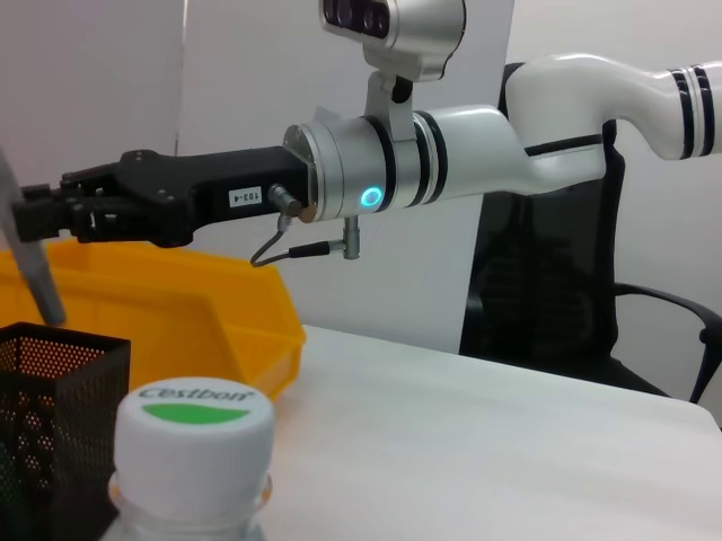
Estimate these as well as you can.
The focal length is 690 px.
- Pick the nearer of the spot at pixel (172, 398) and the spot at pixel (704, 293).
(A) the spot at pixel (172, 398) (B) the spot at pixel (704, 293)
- (A)
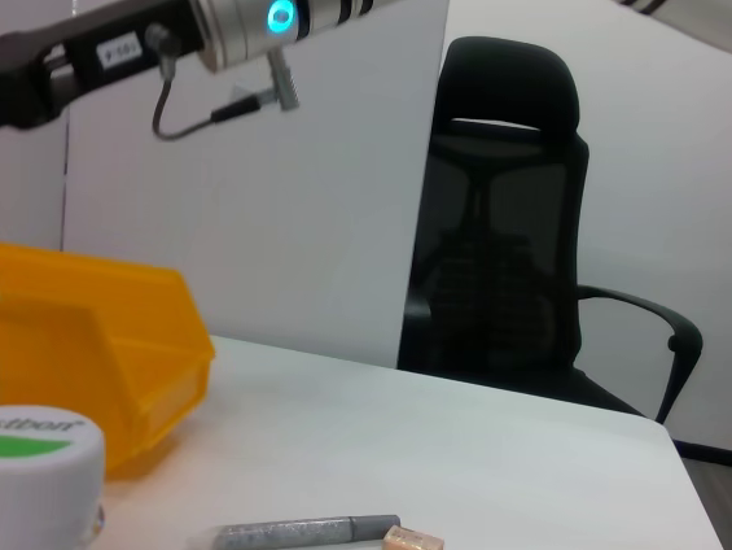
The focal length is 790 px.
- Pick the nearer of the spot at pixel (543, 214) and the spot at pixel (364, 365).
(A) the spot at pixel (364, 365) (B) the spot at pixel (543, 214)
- (A)
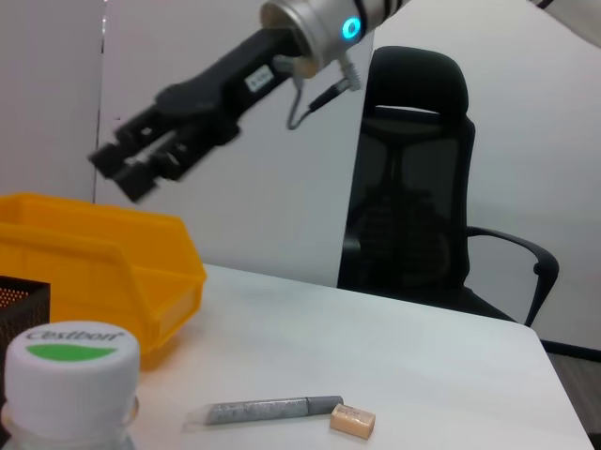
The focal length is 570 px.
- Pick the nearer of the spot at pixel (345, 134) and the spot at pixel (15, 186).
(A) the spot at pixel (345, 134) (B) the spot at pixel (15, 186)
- (B)
